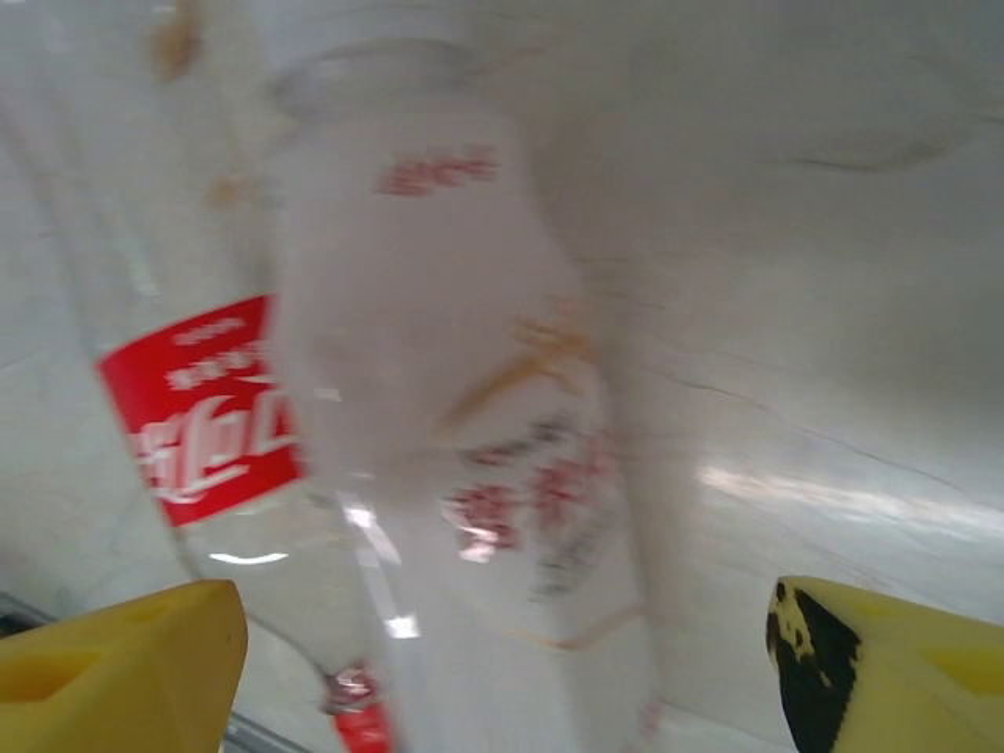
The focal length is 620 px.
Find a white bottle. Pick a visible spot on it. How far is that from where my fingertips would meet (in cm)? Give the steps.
Where the fingertips would meet: at (504, 611), depth ≈ 9.3 cm
White bottle: at (433, 353), depth ≈ 10.3 cm
Ahead = object depth - fingertip depth = 10.3 - 9.3 = 1.0 cm
Right of the fingertips ≈ -1.2 cm
Down from the fingertips ≈ -3.9 cm
Total distance = sqrt(ahead^2 + right^2 + down^2) = sqrt(1.0^2 + (-1.2)^2 + (-3.9)^2) = 4.2 cm
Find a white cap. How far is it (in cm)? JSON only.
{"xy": [301, 30], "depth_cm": 10.6}
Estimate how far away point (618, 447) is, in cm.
15.6
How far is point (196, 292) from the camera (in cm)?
22.0
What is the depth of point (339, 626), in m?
0.17
